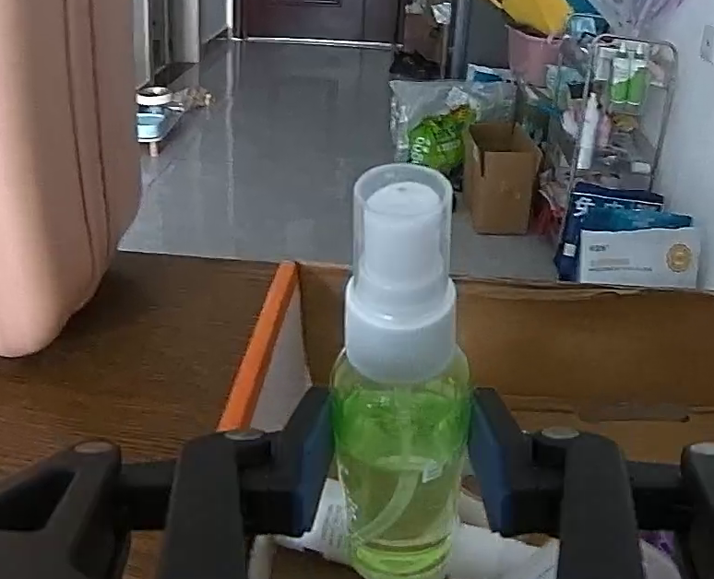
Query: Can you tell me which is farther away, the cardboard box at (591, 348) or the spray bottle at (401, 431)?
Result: The cardboard box.
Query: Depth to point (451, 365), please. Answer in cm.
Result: Roughly 13.3 centimeters.
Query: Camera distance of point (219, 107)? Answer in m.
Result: Roughly 3.160 meters.
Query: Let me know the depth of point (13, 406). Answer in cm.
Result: Roughly 29.3 centimeters.
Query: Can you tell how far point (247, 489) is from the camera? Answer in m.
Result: Roughly 0.098 meters.
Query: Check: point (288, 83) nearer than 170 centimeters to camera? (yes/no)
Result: No.
